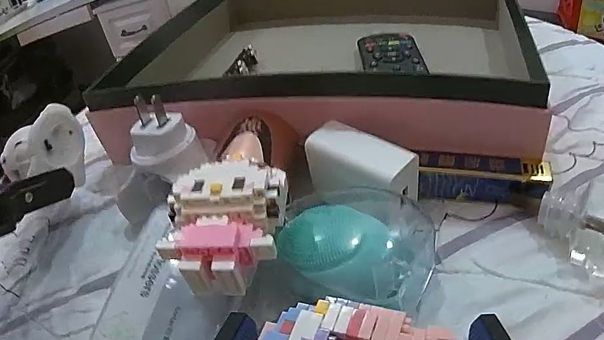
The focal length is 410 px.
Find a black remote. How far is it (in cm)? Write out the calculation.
Pixel: (384, 53)
Endpoints: (359, 53), (420, 53)
Span in the image = 420 - 359 = 61 px
True span ~ 4.4 cm
Depth = focal length * true span / span in the image = 410 * 4.4 / 61 = 29.6 cm
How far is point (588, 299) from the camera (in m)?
0.15
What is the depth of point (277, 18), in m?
0.39
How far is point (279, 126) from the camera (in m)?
0.20
